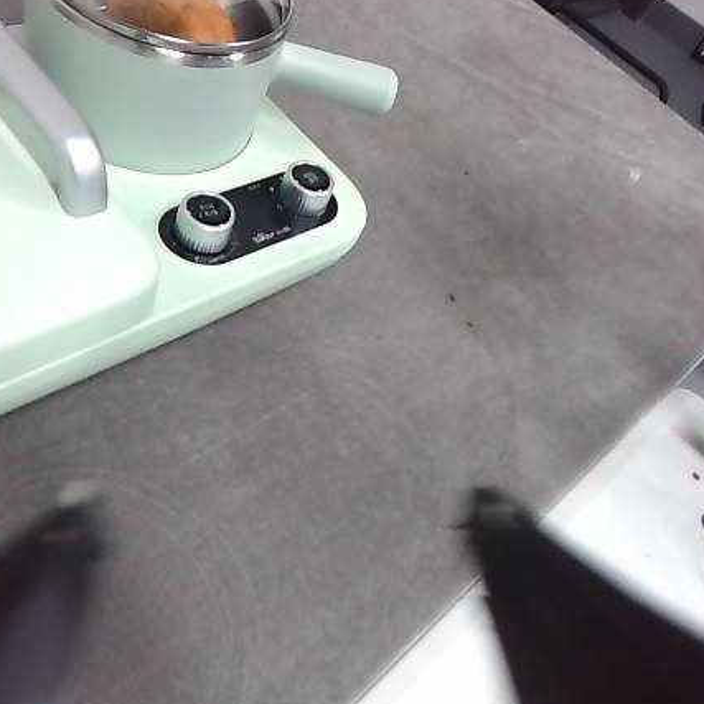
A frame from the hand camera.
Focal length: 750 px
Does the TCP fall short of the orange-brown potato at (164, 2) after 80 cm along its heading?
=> No
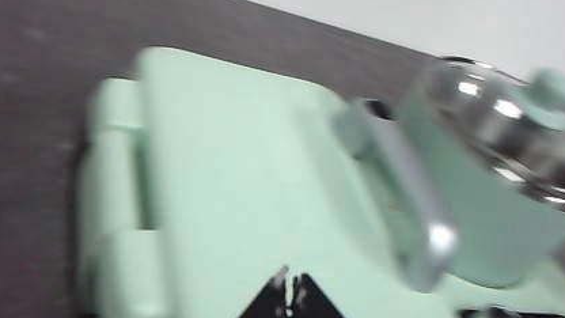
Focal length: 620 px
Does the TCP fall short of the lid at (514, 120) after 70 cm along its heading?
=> No
